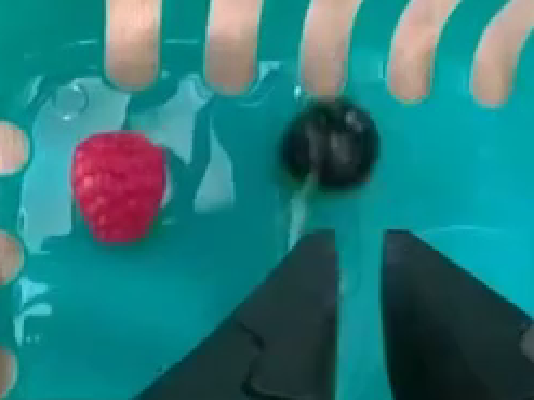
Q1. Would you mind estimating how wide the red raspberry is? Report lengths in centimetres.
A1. Something like 2.3cm.

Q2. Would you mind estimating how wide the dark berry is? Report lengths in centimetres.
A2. I'd estimate 2.7cm.

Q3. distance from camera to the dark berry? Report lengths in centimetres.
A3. About 19.4cm.

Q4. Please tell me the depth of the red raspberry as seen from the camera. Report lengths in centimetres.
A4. It's about 17.0cm away.

